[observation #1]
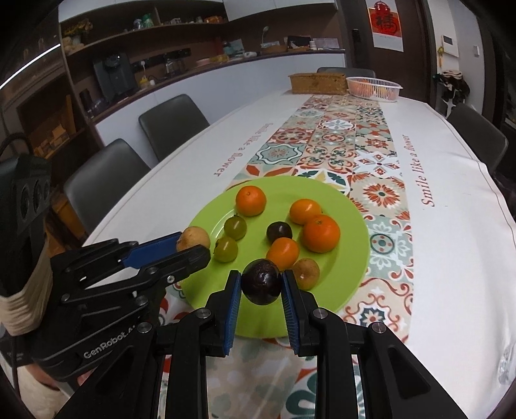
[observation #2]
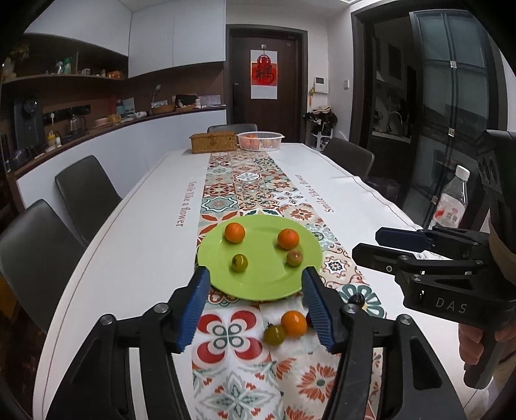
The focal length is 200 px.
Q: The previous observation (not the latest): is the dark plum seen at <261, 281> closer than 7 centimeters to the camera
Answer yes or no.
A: No
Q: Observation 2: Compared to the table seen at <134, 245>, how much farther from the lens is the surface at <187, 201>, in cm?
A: Roughly 16.5 centimeters farther from the camera.
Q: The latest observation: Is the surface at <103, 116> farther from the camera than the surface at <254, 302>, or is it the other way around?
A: That would be the surface at <103, 116>.
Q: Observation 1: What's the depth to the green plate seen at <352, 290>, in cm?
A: The green plate seen at <352, 290> sits about 15.3 centimeters away.
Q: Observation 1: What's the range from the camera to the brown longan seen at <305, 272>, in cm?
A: Looks like 16.7 centimeters.
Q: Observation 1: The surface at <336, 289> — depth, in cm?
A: Approximately 16.1 centimeters.
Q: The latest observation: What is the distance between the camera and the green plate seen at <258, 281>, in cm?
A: 30.3 centimeters or so.
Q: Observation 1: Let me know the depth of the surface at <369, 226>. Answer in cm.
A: About 21.9 centimeters from the camera.
